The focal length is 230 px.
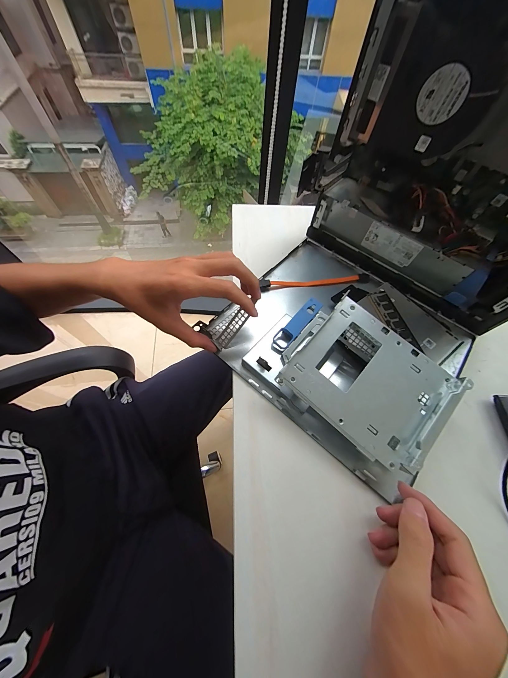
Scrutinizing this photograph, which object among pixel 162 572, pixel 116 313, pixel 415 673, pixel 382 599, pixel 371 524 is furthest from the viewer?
pixel 116 313

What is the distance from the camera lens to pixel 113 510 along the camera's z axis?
13.74 inches

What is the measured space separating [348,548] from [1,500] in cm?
33.1

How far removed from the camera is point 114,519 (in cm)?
34.4

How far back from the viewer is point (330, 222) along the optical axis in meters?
0.414

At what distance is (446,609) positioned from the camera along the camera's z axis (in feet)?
0.500

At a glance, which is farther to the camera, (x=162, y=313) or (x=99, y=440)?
(x=99, y=440)

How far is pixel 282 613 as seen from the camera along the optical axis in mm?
192

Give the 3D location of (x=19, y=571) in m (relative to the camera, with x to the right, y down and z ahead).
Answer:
(-0.227, 0.224, 0.222)

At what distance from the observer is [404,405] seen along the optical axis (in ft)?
0.775

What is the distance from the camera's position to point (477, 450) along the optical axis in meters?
0.261

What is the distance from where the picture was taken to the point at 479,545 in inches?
8.32

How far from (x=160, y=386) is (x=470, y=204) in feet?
1.986

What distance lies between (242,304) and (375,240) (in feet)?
0.832

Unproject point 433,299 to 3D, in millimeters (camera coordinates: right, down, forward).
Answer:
(271, -60, 346)

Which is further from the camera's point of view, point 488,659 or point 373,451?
point 373,451

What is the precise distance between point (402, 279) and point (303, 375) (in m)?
0.249

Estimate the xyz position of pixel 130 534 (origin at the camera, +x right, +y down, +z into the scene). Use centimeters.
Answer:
(-19.7, 31.2, 36.7)

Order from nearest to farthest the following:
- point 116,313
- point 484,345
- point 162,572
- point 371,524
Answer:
point 371,524
point 484,345
point 162,572
point 116,313

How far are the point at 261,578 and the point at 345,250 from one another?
43.4 cm

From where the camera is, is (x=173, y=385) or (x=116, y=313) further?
(x=116, y=313)

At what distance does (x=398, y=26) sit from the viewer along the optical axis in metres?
0.216

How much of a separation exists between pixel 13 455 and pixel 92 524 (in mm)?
153
